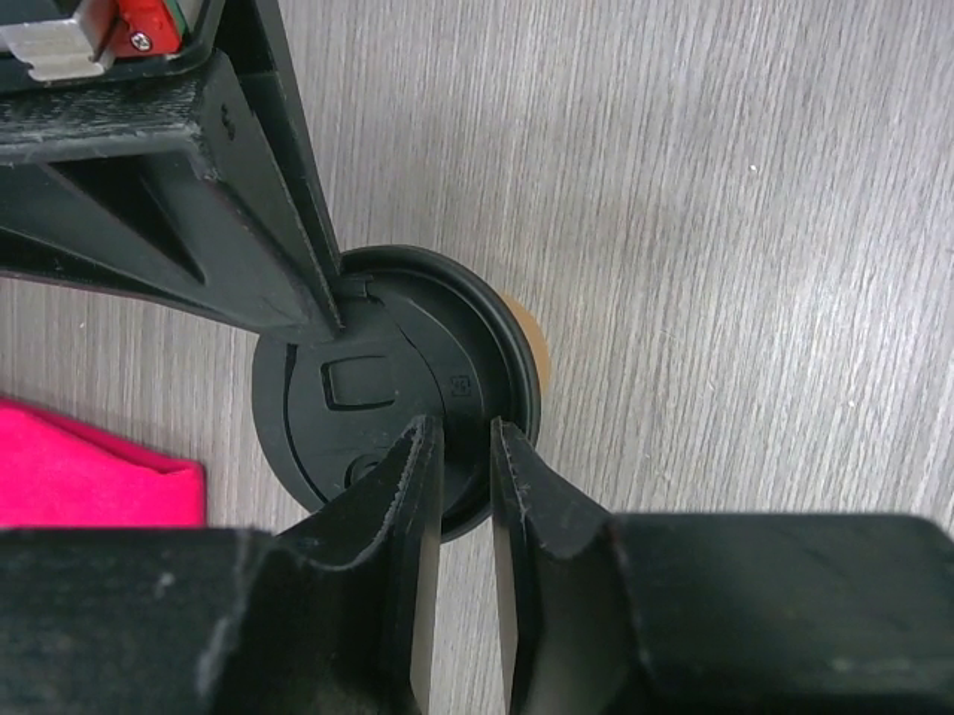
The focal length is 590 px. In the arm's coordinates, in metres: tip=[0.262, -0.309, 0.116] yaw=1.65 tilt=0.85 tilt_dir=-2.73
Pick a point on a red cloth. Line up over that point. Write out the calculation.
Red cloth: at (67, 472)
Spot straight below the gripper: (465, 431)
Offset right in the picture: about -0.254 m
Offset up in the picture: about -0.057 m
Picture right, in the arm's axes = (cos(yaw), sin(yaw)) = (cos(1.65), sin(1.65)) = (-0.079, 0.997)
Picture up, in the arm's axes = (-sin(yaw), cos(yaw)) = (-0.997, -0.079)
Move = offset right * picture right + offset up * picture up = -0.254 * (-0.079, 0.997) + (-0.057) * (-0.997, -0.079) = (0.077, -0.249) m
New position = tip + move = (0.262, -0.309) + (0.077, -0.249) = (0.339, -0.558) m
Distance to move = sqrt(0.077^2 + (-0.249)^2) = 0.261 m
Lined up already (within 0.02 m)? 0.261 >= 0.02, so no
